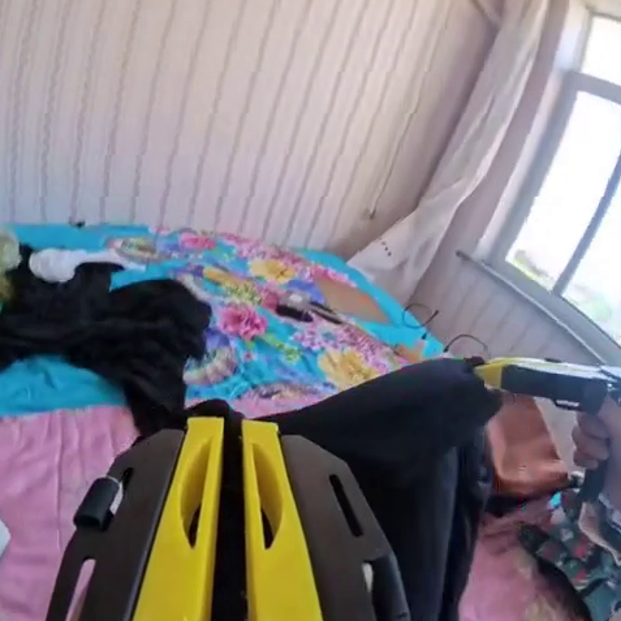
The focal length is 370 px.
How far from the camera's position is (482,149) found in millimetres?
1893

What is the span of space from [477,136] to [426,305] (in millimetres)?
1055

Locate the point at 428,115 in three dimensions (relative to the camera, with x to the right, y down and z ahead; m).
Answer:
(0.697, -1.139, 1.993)

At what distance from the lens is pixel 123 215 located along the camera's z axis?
148.1 cm

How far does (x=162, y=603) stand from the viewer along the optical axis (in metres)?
0.049

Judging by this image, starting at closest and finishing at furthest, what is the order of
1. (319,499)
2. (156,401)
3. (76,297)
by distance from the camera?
(319,499), (156,401), (76,297)

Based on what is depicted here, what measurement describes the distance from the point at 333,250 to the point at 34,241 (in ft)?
5.059

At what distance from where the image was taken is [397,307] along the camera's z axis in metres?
1.745

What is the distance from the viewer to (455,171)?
2017mm

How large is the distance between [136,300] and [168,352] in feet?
0.624

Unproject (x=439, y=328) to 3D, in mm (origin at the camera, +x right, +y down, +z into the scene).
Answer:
(792, 82, 2237)

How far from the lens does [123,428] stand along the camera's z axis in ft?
1.781

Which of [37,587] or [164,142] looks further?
[164,142]

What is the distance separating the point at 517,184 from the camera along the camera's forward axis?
1.962 metres

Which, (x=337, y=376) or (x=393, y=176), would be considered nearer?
(x=337, y=376)

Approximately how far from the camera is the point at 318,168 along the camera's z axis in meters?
1.857

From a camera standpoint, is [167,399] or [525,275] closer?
[167,399]

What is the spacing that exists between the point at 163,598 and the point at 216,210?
5.863 ft

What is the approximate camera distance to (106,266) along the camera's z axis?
1.028 meters

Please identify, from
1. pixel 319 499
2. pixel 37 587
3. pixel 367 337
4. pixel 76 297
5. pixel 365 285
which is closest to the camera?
pixel 319 499

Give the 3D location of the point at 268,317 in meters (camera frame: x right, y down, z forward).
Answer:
(-0.128, 0.018, 1.148)

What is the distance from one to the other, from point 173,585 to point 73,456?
1.790ft

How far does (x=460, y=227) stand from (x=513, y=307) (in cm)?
55.8
